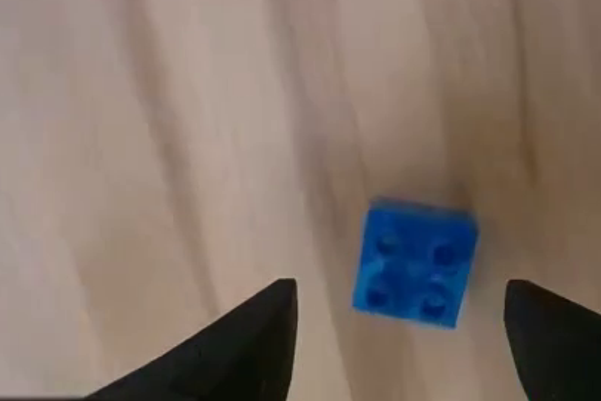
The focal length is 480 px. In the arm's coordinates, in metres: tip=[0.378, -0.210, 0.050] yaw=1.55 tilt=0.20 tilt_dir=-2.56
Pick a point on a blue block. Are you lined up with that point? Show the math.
Blue block: at (418, 249)
Where the gripper would land: (402, 266)
Gap right in the picture ≈ 0.005 m
Gap up in the picture ≈ 0.006 m
Picture right, in the arm's axes = (cos(yaw), sin(yaw)) = (cos(1.55), sin(1.55)) = (0.021, 1.000)
Picture up, in the arm's axes = (-sin(yaw), cos(yaw)) = (-1.000, 0.021)
Move = gap right * picture right + gap up * picture up = 0.005 * (0.021, 1.000) + 0.006 * (-1.000, 0.021) = (-0.006, 0.005) m
Target = tip + move = (0.378, -0.210) + (-0.006, 0.005) = (0.372, -0.205) m
Distance to move = sqrt((-0.006)^2 + 0.005^2) = 0.008 m
Lined up (within 0.02 m)? 0.008 < 0.02, so yes
